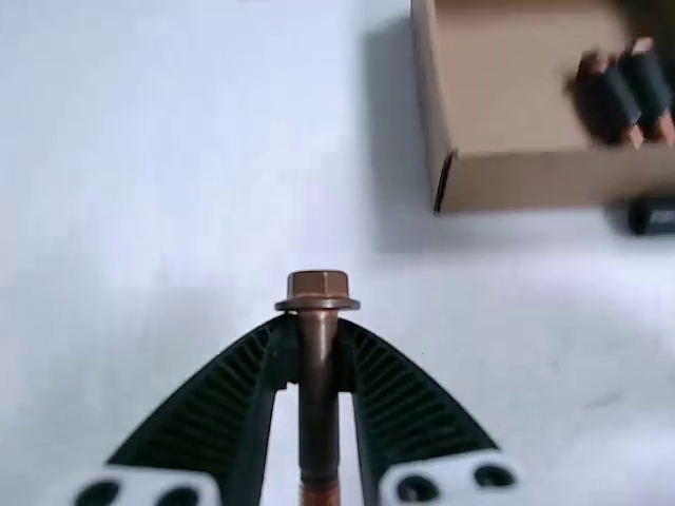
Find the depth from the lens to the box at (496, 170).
Approx. 19.6 centimeters.
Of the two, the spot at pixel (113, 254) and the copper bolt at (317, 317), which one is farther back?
The spot at pixel (113, 254).
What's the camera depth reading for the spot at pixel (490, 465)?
Approx. 7.7 centimeters.
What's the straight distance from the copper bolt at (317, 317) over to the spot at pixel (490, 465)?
Approx. 5.8 centimeters.
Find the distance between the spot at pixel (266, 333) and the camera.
Approx. 12.3 centimeters.
